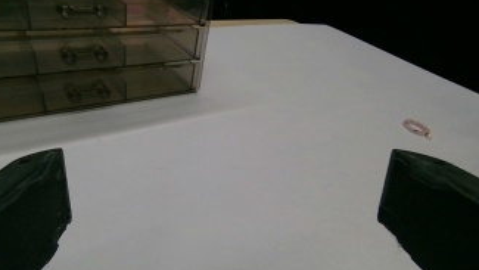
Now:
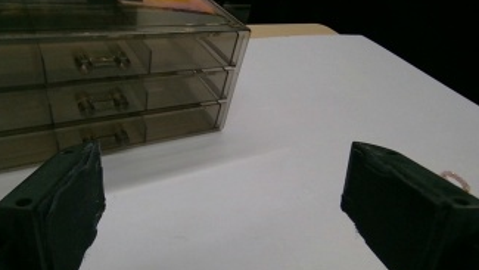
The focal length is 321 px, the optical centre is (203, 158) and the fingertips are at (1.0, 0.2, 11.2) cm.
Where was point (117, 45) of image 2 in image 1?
out of view
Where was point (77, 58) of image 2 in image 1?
[58, 4]
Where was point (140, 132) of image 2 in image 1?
[121, 89]
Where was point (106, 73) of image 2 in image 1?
[86, 21]
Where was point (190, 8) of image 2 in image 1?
out of view
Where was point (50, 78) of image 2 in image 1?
[34, 23]
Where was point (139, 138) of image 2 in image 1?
[120, 96]
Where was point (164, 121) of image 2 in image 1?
[142, 80]
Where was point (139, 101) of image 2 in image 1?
[117, 55]
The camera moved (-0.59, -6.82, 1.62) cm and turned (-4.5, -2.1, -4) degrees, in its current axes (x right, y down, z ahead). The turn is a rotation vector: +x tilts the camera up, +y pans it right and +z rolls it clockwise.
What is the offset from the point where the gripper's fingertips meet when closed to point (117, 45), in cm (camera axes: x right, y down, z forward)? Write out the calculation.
In image 1: out of view, so can't triangulate
Estimated depth ≈ 21.1 cm
Right of the camera = (x − centre x) × depth ÷ focal length = (117 − 203) × 21.1 ÷ 321 = -5.7 cm
Down from the camera = (y − centre y) × depth ÷ focal length = (45 − 158) × 21.1 ÷ 321 = -7.4 cm
From the fingertips = (right, down, depth) − fingertips = (-5.7, -7.4, 21.1) − (1.0, 0.2, 11.2) = (-6.7, -7.6, 9.9) cm
Between the fingers? no
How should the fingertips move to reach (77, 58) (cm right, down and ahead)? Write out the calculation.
In image 1: (58, 4)
Lens distortion: small
Corrected for the turn = (58, 4) rotated by (4.5, 2.1, 4) degrees = (78, -35)
Parallax in y = -35 − 58 = -93 px
Pixels from centre = -35 − 158 = -193 px
Depth = (focal length × move down − pixels from centre × move ahead) ÷ parallax = (321 × (-6.82) − (-193) × 1.62) ÷ (-93) = (-2189.22 − (-312.66)) ÷ (-93) = -1876.56 ÷ (-93) = 20.2 cm
Right of the camera = (x − centre x) × depth ÷ focal length = (77 − 203) × 20.2 ÷ 321 = -7.9 cm
Down from the camera = (y − centre y) × depth ÷ focal length = (58 − 158) × 20.2 ÷ 321 = -6.3 cm
From the fingertips = (right, down, depth) − fingertips = (-7.9, -6.3, 20.2) − (1.0, 0.2, 11.2) = (-8.9, -6.5, 9.0) cm
Between the fingers? no
